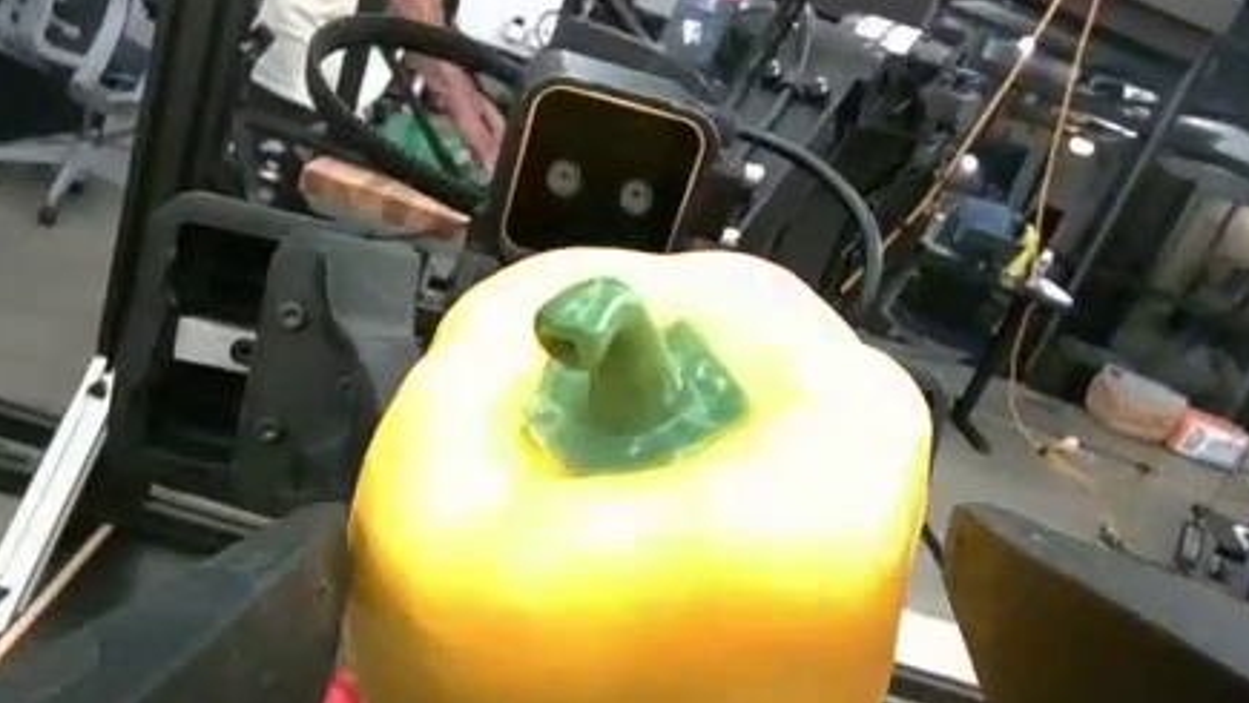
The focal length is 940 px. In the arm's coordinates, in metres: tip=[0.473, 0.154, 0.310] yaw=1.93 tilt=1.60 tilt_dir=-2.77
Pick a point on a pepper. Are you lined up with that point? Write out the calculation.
Pepper: pixel (638, 538)
Spot straight below the gripper: (674, 553)
Offset right in the picture ≈ -0.007 m
Offset up in the picture ≈ -0.009 m
Picture right, in the arm's axes = (cos(yaw), sin(yaw)) = (cos(1.93), sin(1.93)) = (-0.352, 0.936)
Picture up, in the arm's axes = (-sin(yaw), cos(yaw)) = (-0.936, -0.352)
Move = offset right · picture right + offset up · picture up = -0.007 · (-0.352, 0.936) + (-0.009) · (-0.936, -0.352) = (0.011, -0.003) m
Target = tip + move = (0.473, 0.154) + (0.011, -0.003) = (0.484, 0.151) m
Distance to move = √(0.011² + (-0.003)²) = 0.011 m
Lined up (within 0.02 m)? 0.011 < 0.02, so yes
